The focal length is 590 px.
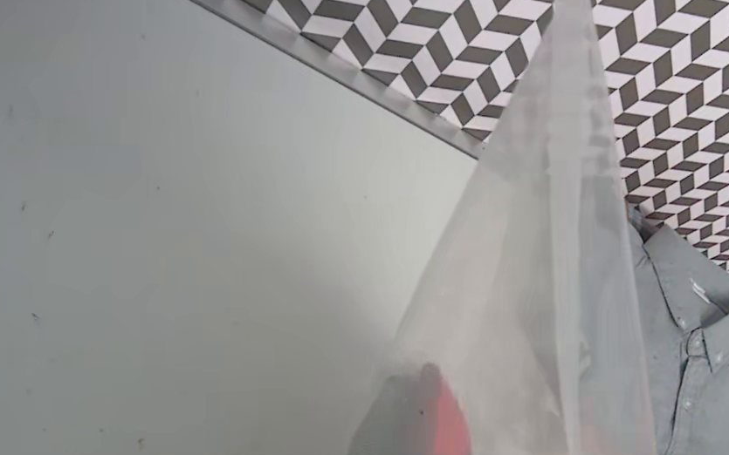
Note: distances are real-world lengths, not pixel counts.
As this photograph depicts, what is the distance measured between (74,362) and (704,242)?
692 mm

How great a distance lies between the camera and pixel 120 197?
42.1cm

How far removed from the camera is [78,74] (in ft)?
1.439

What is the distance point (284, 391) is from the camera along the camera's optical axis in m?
0.424

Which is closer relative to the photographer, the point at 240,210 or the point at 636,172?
the point at 240,210

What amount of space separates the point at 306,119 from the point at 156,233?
153 mm

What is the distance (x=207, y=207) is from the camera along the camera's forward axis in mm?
448

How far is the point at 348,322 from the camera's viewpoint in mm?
473

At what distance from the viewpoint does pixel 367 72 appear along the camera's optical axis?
56.3 cm

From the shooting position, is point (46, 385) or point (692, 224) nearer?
point (46, 385)

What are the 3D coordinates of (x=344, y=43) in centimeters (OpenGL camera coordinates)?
(-0.9, 14.3, -54.3)

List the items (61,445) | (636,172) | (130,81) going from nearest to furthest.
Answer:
(61,445)
(130,81)
(636,172)

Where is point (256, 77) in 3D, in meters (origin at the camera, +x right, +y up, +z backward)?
(-0.073, 0.104, -0.509)

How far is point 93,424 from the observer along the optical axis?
364 millimetres

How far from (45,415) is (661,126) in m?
0.531

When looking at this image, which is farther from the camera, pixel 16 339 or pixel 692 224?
pixel 692 224

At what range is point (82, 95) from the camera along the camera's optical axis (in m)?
0.435

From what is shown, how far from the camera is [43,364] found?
1.201 feet

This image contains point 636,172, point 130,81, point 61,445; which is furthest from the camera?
point 636,172

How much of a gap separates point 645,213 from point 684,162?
0.319 feet

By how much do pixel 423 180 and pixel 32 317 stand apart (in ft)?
1.018

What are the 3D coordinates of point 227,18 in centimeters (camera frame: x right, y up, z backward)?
(-9.1, 14.3, -51.2)

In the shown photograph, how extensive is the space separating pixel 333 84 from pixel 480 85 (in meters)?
0.129
